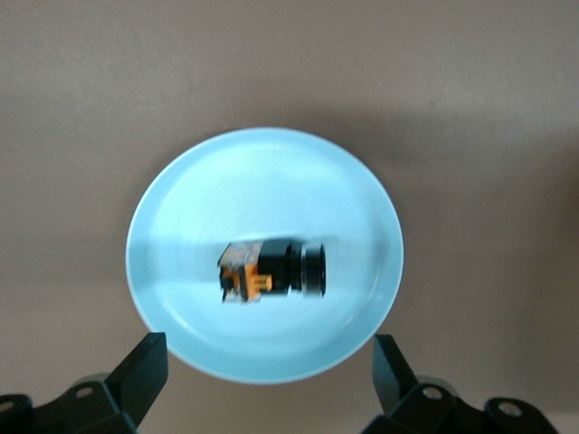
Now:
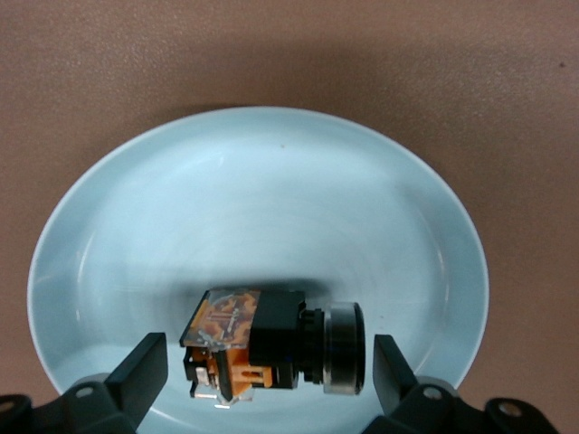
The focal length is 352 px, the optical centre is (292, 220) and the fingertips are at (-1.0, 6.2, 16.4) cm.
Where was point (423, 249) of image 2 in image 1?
[364, 215]
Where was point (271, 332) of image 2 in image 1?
[271, 258]
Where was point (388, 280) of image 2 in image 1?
[344, 235]
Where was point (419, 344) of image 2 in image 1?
[368, 278]
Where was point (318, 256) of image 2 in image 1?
[300, 220]
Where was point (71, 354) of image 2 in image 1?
[145, 284]
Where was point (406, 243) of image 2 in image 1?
[354, 212]
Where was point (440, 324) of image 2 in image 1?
[379, 262]
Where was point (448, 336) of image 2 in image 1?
[384, 269]
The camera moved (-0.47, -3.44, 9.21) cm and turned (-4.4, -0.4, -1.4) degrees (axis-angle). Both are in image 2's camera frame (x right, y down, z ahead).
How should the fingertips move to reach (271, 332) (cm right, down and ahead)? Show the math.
In image 1: (271, 258)
Lens distortion: small
Without the rotation = (271, 258) rotated by (4.4, 0.4, 1.4) degrees = (273, 230)
Shift in y = 230 - 332 = -102 px
Pixels from centre = 230 - 220 = 10 px
Depth = (focal length × move down - pixels from centre × move ahead) / shift = (352 × (-3.44) - 10 × 9.21) / (-102) = (-1210.88 - 92.1) / (-102) = -1302.98 / (-102) = 12.8 cm
Right of the camera = (x - centre x) × depth / focal length = (271 - 292) × 12.8 / 352 = -0.8 cm
Down from the camera = (y - centre y) × depth / focal length = (332 - 220) × 12.8 / 352 = 4.1 cm
From the fingertips = (right, down, depth) - fingertips = (-0.8, 4.1, 12.8) - (-1.0, 6.2, 16.4) = (0.2, -2.1, -3.6) cm
Between the fingers? no
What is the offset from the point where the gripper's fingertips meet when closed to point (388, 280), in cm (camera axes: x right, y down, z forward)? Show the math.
In image 1: (344, 235)
Lens distortion: small
Without the rotation = (344, 235) rotated by (4.4, 0.4, 1.4) degrees = (346, 209)
Shift in y = 209 - 280 = -71 px
Pixels from centre = 209 - 220 = -11 px
Depth = (focal length × move down - pixels from centre × move ahead) / shift = (352 × (-3.44) - (-11) × 9.21) / (-71) = (-1210.88 - (-101.31)) / (-71) = -1109.57 / (-71) = 15.6 cm
Right of the camera = (x - centre x) × depth / focal length = (388 - 292) × 15.6 / 352 = 4.3 cm
Down from the camera = (y - centre y) × depth / focal length = (280 - 220) × 15.6 / 352 = 2.7 cm
From the fingertips = (right, down, depth) - fingertips = (4.3, 2.7, 15.6) - (-1.0, 6.2, 16.4) = (5.3, -3.5, -0.8) cm
Between the fingers? no
